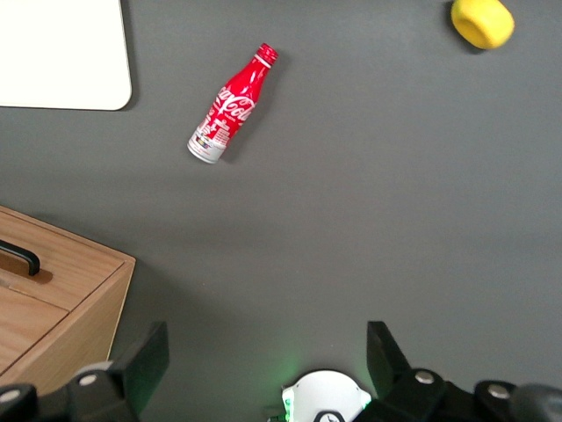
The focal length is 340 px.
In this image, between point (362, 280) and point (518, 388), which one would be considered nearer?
point (518, 388)

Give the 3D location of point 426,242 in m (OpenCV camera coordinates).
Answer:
(0.246, 0.054, 0.587)

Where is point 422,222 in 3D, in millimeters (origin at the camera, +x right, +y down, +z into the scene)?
(235, 20, 575)

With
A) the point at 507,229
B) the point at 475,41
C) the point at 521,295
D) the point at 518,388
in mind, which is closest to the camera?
the point at 518,388

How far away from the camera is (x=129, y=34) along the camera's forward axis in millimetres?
496

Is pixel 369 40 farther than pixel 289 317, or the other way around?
pixel 289 317

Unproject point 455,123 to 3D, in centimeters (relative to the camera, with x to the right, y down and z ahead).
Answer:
(26.1, -13.5, 51.5)

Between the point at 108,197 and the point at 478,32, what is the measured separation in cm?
61.8

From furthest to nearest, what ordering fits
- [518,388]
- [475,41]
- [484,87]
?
[484,87], [475,41], [518,388]

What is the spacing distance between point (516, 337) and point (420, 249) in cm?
28.0

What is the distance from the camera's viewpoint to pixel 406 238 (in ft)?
1.92

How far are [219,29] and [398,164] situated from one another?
34.0cm

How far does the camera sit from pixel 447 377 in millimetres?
691

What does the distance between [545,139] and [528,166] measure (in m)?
0.05

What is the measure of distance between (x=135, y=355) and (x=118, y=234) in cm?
56.2

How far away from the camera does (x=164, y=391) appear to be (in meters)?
0.75

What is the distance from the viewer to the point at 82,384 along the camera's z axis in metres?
0.10

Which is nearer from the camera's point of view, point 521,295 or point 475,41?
point 475,41

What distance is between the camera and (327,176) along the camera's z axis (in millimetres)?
555

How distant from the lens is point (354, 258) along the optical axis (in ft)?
1.99

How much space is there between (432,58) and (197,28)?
0.34 meters

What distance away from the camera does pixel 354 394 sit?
0.68 meters

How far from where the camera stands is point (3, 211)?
59.3 cm
